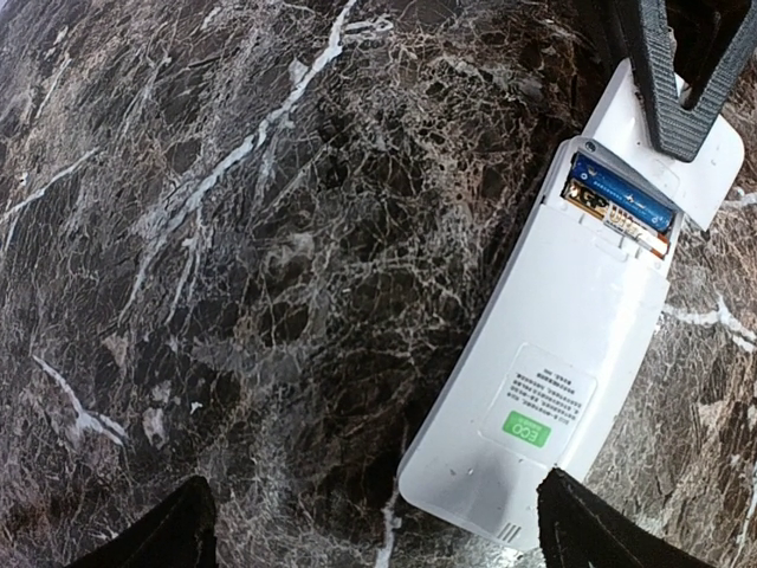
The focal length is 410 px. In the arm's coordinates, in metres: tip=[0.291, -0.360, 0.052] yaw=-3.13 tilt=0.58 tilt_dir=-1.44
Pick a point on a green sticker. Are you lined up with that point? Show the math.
Green sticker: pixel (518, 425)
Going straight down, the gripper lands at: (386, 461)
Offset right in the picture ≈ 0.040 m
Offset up in the picture ≈ 0.015 m
Picture right, in the arm's axes = (cos(yaw), sin(yaw)) = (cos(-3.13), sin(-3.13)) = (-1.000, -0.012)
Picture up, in the arm's axes = (-sin(yaw), cos(yaw)) = (0.012, -1.000)
Move = offset right × picture right + offset up × picture up = 0.040 × (-1.000, -0.012) + 0.015 × (0.012, -1.000) = (-0.040, -0.015) m
New position = tip + move = (0.291, -0.360) + (-0.040, -0.015) = (0.251, -0.375) m
Distance to move = √((-0.040)² + (-0.015)²) = 0.043 m
Lined up (within 0.02 m)? 0.043 ≥ 0.02, so no
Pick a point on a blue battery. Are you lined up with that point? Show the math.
Blue battery: pixel (587, 172)
Going straight down, the gripper lands at: (386, 461)
Offset right in the picture ≈ 0.072 m
Offset up in the picture ≈ 0.094 m
Picture right, in the arm's axes = (cos(yaw), sin(yaw)) = (cos(-3.13), sin(-3.13)) = (-1.000, -0.012)
Picture up, in the arm's axes = (-sin(yaw), cos(yaw)) = (0.012, -1.000)
Move = offset right × picture right + offset up × picture up = 0.072 × (-1.000, -0.012) + 0.094 × (0.012, -1.000) = (-0.071, -0.095) m
New position = tip + move = (0.291, -0.360) + (-0.071, -0.095) = (0.220, -0.455) m
Distance to move = √((-0.071)² + (-0.095)²) = 0.119 m
Lined up (within 0.02 m)? 0.119 ≥ 0.02, so no
